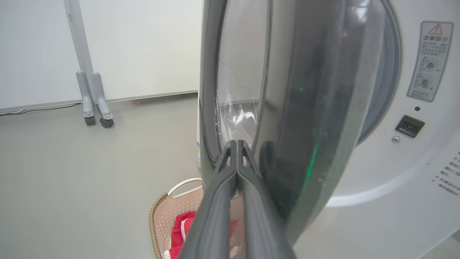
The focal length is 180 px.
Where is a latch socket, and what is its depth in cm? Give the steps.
Location: (410, 126)
Edge pixels: (406, 134), (413, 118)
Size in the image = √((413 - 406)² + (134 - 118)²) = 17 px
True size ≈ 1.9 cm
Distance = focal length × true size / size in the image = 180 × 1.9 / 17 = 20.1 cm
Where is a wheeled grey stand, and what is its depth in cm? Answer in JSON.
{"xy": [89, 103], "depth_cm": 82.3}
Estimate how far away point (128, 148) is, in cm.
78.1
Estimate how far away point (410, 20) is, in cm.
15.4
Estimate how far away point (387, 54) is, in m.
0.179
